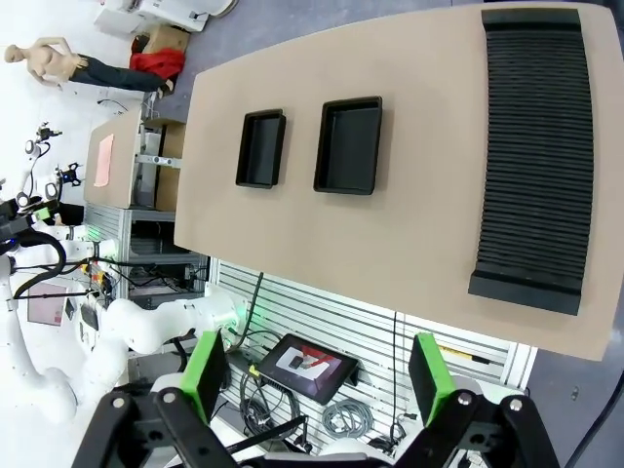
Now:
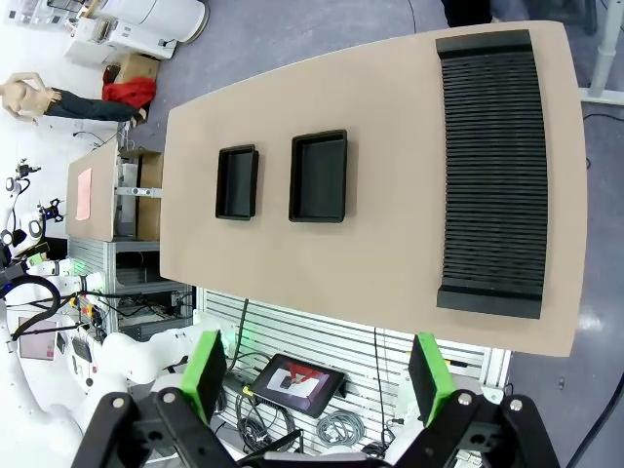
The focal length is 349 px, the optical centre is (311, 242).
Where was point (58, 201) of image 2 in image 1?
[76, 165]
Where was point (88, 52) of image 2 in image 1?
[117, 20]
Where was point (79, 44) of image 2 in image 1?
[109, 12]
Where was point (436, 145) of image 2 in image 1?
[477, 120]
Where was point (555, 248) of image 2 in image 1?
[597, 240]
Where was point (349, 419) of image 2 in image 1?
[358, 409]
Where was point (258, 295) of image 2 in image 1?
[274, 271]
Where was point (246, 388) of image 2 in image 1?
[252, 367]
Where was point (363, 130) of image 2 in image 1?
[400, 98]
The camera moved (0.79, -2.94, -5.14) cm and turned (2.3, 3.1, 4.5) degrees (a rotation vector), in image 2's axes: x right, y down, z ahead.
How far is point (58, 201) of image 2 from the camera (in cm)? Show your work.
Same point in image 1: (76, 165)
Lens distortion: too large to triangulate
Depth by eye ≈ 174.5 cm
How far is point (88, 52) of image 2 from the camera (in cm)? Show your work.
Same point in image 1: (117, 20)
Lens distortion: too large to triangulate
Depth by eye ≈ 247.9 cm
